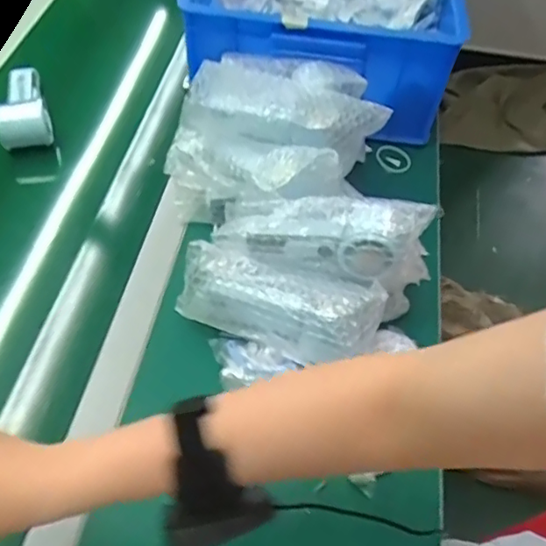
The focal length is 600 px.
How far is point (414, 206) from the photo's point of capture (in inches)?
21.13

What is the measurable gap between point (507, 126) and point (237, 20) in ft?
5.294

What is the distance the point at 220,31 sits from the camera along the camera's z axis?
70.3 cm

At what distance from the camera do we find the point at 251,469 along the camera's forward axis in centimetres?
34.6

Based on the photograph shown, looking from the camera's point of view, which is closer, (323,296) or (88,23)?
(323,296)

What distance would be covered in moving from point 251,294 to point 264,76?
27.2 centimetres

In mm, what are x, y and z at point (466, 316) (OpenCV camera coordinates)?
(419, 95, 1308)

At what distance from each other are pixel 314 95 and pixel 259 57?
3.62 inches

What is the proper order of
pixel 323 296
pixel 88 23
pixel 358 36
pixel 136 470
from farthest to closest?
1. pixel 88 23
2. pixel 358 36
3. pixel 323 296
4. pixel 136 470

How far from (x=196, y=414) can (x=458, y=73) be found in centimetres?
216.5

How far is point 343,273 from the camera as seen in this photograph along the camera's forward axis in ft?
1.933

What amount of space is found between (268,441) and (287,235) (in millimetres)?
272

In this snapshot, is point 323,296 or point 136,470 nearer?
point 136,470

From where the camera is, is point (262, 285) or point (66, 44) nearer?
point (262, 285)

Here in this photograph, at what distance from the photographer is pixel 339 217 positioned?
55.7 centimetres

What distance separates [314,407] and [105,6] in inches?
49.60

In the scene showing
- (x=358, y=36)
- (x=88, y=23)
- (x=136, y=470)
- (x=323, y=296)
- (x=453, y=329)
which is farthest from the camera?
(x=88, y=23)

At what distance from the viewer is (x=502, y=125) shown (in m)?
2.079

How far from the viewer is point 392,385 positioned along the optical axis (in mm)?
307

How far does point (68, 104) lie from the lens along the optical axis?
57.30 inches

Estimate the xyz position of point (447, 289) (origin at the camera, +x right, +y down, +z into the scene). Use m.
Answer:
(0.374, 0.036, 1.296)

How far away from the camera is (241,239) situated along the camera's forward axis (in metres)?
0.581

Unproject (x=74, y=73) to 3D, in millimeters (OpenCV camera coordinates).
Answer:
(-467, -471, 1416)
